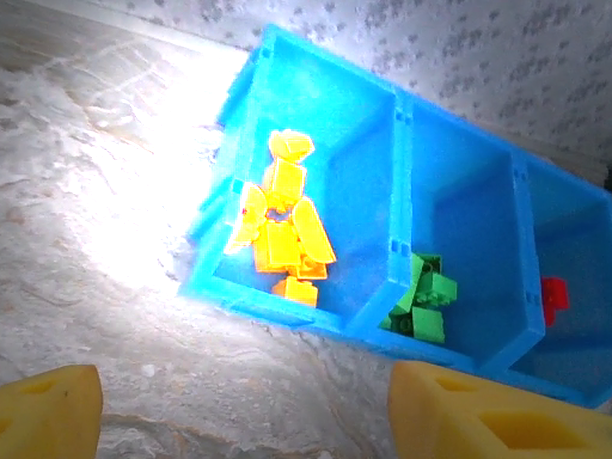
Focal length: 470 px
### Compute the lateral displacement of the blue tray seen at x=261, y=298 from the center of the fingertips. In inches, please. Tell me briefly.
Around 0.6 in right.

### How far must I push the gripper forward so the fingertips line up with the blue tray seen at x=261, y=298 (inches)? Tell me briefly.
Around 9.7 in to go.

